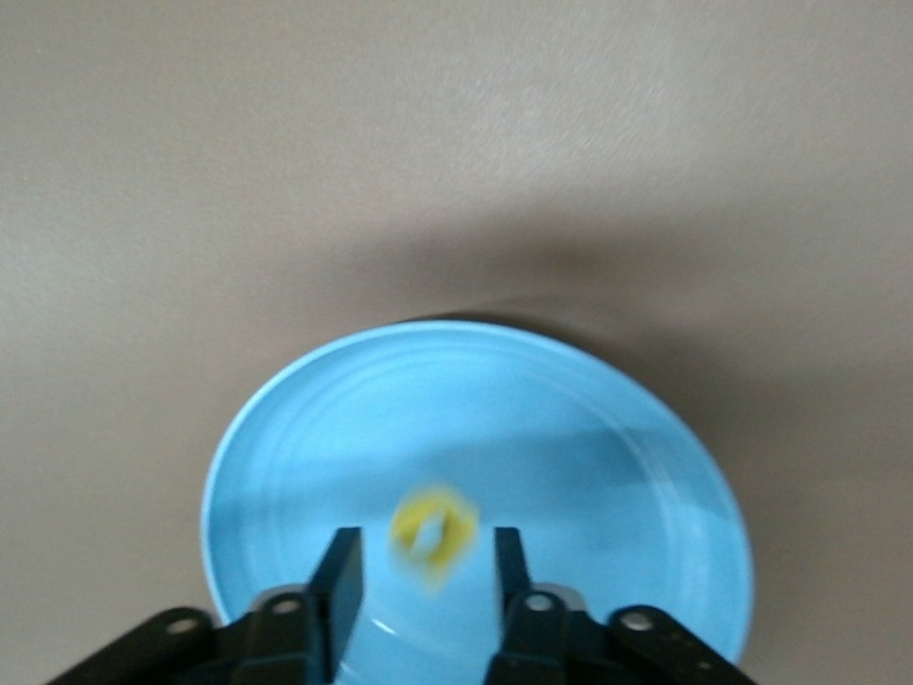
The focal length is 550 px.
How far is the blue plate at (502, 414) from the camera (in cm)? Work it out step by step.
Physical size ≈ 18.4 cm
Edges: (202, 524), (722, 478)
Apparent size = √((722 - 202)² + (524 - 478)²) = 522 px
Depth = focal length · physical size / apparent size = 550 · 18.4 / 522 = 19.4 cm
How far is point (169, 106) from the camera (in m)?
0.189
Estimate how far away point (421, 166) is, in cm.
18.2
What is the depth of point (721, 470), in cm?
19.4
